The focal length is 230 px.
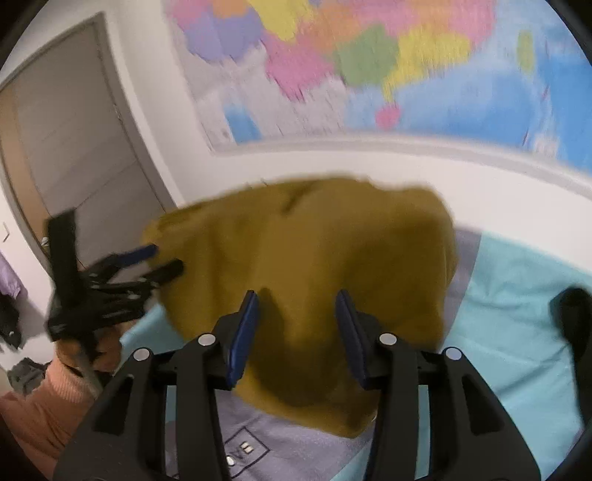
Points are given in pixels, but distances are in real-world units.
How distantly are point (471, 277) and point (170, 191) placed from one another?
1.392 meters

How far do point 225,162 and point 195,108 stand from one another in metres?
0.173

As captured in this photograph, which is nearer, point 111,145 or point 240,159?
point 240,159

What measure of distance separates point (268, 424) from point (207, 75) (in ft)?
1.888

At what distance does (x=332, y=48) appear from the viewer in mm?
182

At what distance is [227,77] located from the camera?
321mm

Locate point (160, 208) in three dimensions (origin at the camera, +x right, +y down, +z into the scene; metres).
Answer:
(-0.811, -0.199, 1.178)

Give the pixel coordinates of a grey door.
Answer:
(74, 122)

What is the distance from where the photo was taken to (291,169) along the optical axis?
370 millimetres

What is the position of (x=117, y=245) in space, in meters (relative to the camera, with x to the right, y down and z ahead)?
(-1.020, 0.020, 1.007)

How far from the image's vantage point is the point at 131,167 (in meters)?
1.000

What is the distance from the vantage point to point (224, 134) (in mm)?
451

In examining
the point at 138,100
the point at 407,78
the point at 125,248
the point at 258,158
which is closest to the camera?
the point at 407,78

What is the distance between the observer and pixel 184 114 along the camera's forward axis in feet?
1.757

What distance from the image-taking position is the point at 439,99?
0.149m

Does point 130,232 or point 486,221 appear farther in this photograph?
point 130,232

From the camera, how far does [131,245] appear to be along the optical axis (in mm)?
1070

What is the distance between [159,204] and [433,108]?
1378mm
